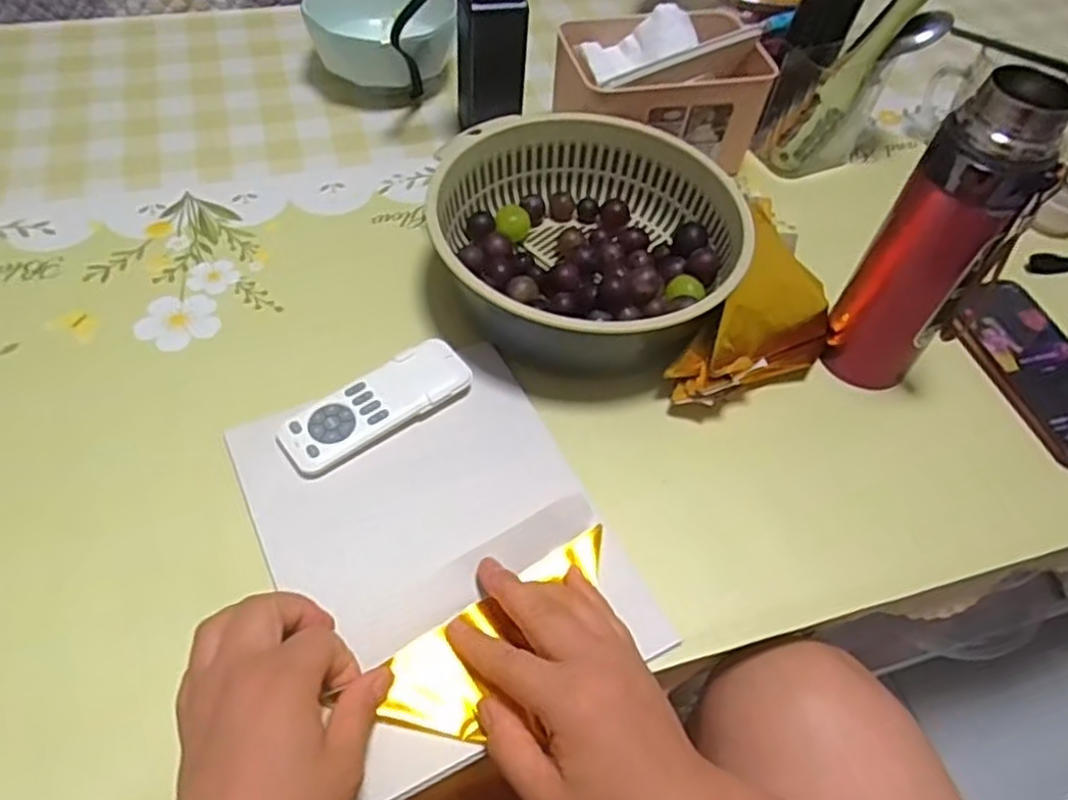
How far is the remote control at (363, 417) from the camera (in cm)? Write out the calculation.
Edge pixels: (285, 456), (460, 356)
Real size across the line of sight ≈ 13.2 cm
Size in pixels = √((460 − 285)² + (456 − 356)²) = 202 px
Focal length ≈ 740 px
Depth = focal length × real size / size in pixels = 740 × 13.2 / 202 = 48.4 cm
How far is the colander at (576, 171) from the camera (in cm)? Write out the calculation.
Edge pixels: (428, 238), (753, 238)
Real size across the line of sight ≈ 24.0 cm
Size in pixels = 753 − 428 = 325 px
Depth = focal length × real size / size in pixels = 740 × 24.0 / 325 = 54.6 cm
